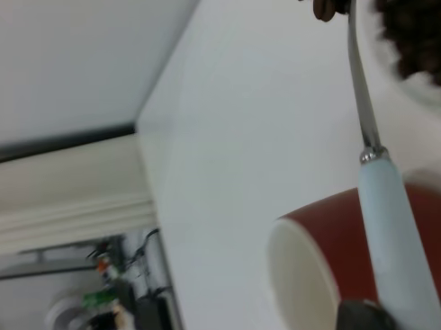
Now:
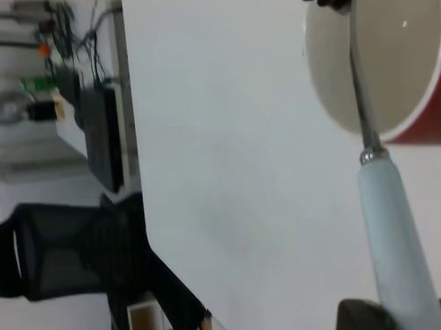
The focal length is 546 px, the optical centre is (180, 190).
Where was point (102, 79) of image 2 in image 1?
[153, 289]
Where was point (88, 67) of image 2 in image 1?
[141, 280]
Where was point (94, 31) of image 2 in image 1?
[142, 249]
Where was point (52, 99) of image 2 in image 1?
[112, 310]
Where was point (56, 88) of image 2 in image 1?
[115, 299]
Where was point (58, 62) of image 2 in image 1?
[115, 276]
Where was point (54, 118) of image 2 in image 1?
[115, 328]
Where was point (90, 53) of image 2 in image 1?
[141, 267]
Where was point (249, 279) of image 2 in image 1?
out of view
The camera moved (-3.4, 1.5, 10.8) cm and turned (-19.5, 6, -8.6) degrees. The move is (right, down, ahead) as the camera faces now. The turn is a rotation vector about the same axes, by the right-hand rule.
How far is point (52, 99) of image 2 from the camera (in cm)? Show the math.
In image 1: (112, 310)
Lens distortion: small
Without the rotation = (112, 310) rotated by (19.5, -6, 8.6) degrees = (51, 107)
Disparity in y = 107 - 99 = 8 px, too small to triangulate
Depth ≈ 229.4 cm
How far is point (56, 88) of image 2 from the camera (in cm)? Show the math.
In image 1: (115, 299)
Lens distortion: small
Without the rotation = (115, 299) rotated by (19.5, -6, 8.6) degrees = (55, 96)
Disparity in y = 96 - 88 = 8 px, too small to triangulate
Depth ≈ 218.8 cm
